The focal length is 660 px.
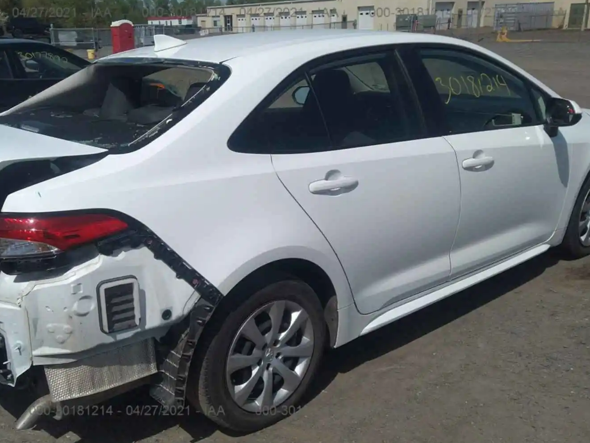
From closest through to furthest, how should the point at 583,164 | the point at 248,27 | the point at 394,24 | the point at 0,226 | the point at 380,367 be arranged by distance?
the point at 0,226 → the point at 380,367 → the point at 583,164 → the point at 248,27 → the point at 394,24

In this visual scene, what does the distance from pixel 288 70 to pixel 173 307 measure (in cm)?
131

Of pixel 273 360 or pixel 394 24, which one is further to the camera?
pixel 394 24

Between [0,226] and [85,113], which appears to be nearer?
[0,226]

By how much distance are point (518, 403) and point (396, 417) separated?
25.4 inches

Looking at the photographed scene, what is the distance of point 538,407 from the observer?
3.39m

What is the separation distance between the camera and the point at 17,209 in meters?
2.37

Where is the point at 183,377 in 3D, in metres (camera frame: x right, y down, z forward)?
(-0.47, 0.66, 2.74)

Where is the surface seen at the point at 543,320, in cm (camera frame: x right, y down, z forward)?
(160, 64, 436)

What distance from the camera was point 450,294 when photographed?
3.99 metres

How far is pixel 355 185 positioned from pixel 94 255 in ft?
4.52

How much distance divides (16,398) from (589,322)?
138 inches

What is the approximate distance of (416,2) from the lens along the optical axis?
67.5 metres

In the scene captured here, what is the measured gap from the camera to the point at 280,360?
316 centimetres

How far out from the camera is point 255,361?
3045 millimetres

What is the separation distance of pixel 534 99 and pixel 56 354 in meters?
3.55

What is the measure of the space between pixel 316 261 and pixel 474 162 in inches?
52.4

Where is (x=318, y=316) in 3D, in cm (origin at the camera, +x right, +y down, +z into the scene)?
(11, 47, 326)

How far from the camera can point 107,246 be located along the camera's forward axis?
2445 millimetres

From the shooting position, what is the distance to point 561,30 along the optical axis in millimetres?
55280

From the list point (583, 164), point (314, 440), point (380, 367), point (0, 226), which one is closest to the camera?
point (0, 226)

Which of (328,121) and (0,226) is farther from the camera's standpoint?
(328,121)

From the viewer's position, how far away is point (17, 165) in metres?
2.48
